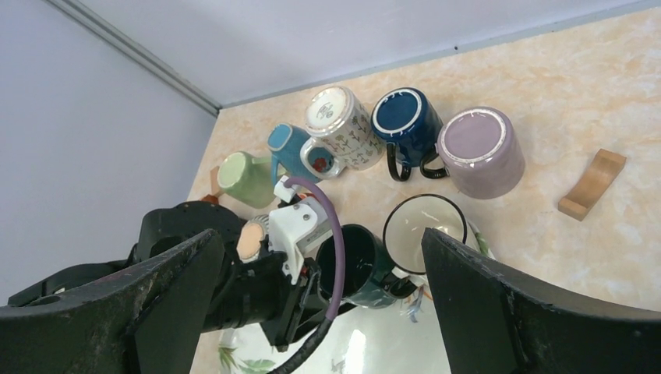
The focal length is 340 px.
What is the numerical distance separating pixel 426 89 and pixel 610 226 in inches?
12.47

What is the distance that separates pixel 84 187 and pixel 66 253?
0.14m

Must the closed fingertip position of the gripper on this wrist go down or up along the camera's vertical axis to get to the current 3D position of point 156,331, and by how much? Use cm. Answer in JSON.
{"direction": "down", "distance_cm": 1.9}

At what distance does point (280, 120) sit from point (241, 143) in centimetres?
11.6

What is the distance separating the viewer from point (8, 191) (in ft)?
1.95

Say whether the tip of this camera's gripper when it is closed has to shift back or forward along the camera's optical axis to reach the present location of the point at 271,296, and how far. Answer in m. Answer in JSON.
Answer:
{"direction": "forward", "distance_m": 0.170}

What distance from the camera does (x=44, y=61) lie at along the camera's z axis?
2.095 ft

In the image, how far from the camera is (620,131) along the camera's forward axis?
0.38 m

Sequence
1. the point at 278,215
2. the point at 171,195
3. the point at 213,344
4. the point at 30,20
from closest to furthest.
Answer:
1. the point at 278,215
2. the point at 213,344
3. the point at 30,20
4. the point at 171,195

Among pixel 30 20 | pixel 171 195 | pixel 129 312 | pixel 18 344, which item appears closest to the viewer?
pixel 18 344

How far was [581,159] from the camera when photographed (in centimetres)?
38.9

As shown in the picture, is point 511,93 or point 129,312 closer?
point 129,312

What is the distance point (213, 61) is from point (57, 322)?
2.616 ft

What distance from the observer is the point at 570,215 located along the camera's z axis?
37.1 cm

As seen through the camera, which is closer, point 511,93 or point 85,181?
point 511,93

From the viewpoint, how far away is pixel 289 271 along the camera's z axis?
0.31 metres

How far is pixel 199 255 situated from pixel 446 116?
0.47 m

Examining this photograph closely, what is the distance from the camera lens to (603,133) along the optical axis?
38.7cm

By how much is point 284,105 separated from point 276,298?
519 mm

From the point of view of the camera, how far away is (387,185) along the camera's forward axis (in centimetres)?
52.1

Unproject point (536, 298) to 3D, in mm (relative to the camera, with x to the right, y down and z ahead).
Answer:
(46, 24, 74)

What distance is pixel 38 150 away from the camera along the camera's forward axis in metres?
0.63

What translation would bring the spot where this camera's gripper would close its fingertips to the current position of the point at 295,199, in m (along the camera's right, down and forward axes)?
(-0.030, -0.011, 0.177)

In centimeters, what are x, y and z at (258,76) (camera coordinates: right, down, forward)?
(-16.6, -25.9, 77.4)

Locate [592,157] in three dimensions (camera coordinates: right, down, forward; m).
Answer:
(0.301, -0.036, 0.383)

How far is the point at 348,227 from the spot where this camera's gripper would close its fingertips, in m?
0.26

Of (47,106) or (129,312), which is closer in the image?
(129,312)
